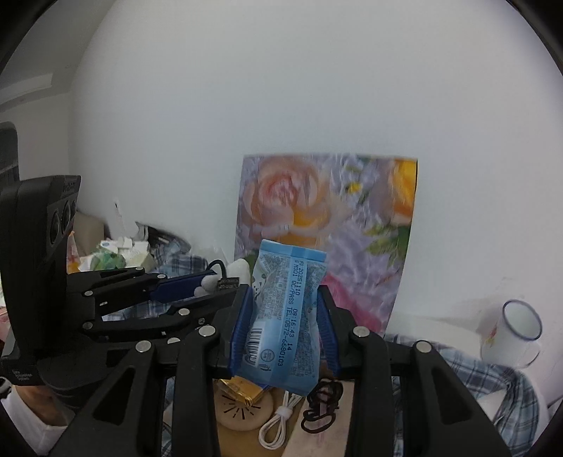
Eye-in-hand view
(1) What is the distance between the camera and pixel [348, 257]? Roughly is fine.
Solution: 30 centimetres.
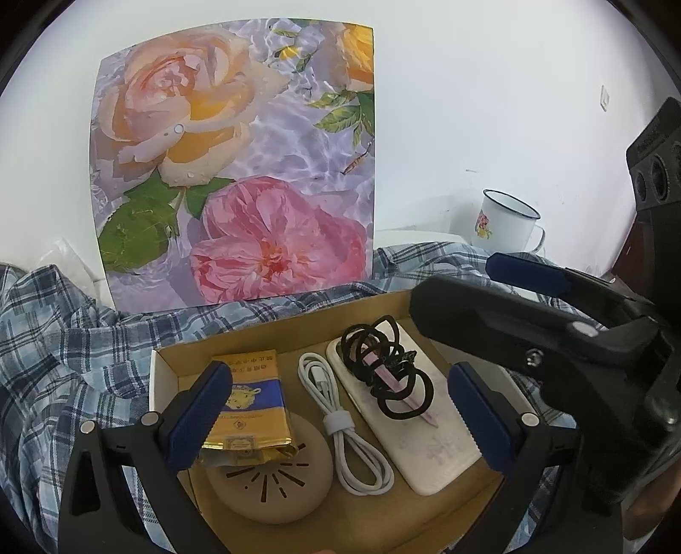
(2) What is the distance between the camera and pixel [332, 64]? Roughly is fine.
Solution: 18 centimetres.
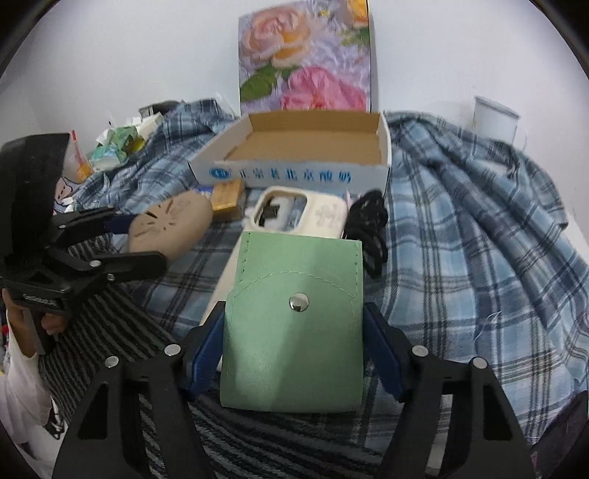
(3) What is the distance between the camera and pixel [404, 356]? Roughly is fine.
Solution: 7 centimetres.
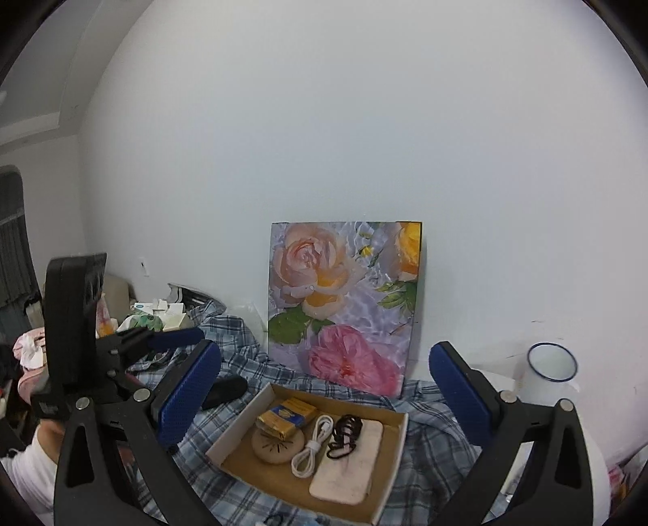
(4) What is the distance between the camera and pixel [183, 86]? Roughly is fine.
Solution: 53 centimetres.
